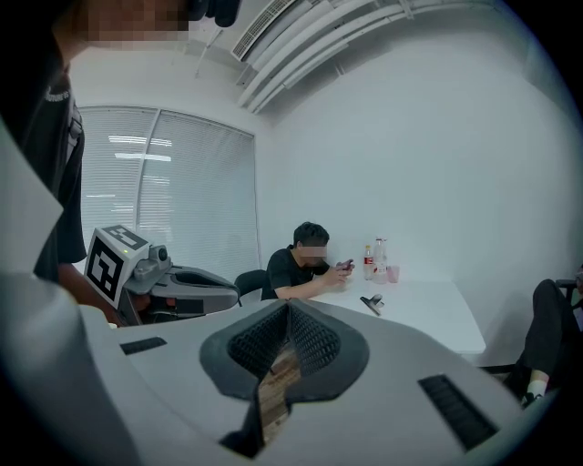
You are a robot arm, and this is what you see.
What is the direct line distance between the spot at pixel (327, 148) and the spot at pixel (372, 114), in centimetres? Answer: 50.1 centimetres
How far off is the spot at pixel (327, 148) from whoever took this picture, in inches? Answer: 45.5 inches
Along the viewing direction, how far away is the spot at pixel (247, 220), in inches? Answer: 58.0 inches
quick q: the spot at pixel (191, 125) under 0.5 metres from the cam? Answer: Nope
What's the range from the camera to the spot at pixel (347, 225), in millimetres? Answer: 1046 millimetres
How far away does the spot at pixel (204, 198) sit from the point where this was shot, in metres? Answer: 1.208 metres
